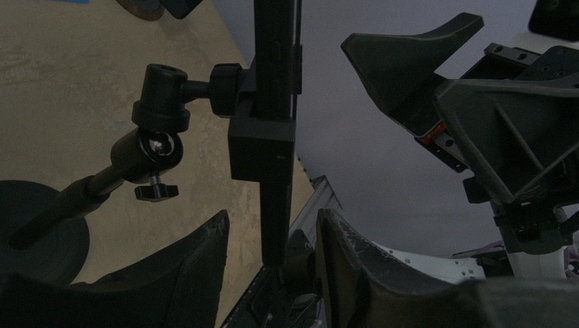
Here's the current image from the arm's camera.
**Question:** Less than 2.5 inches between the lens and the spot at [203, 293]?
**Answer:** No.

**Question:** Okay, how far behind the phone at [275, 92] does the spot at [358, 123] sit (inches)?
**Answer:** Around 23.2 inches.

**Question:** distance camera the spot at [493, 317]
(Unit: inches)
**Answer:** Around 1.2 inches.

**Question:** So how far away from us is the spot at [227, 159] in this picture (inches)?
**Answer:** Around 21.1 inches.

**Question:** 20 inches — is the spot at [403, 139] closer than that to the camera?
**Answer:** No.

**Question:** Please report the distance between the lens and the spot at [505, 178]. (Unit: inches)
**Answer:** Around 6.6 inches.

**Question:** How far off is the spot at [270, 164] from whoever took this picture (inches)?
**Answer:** Around 4.4 inches.

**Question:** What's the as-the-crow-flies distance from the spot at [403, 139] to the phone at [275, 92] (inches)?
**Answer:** Around 24.2 inches.

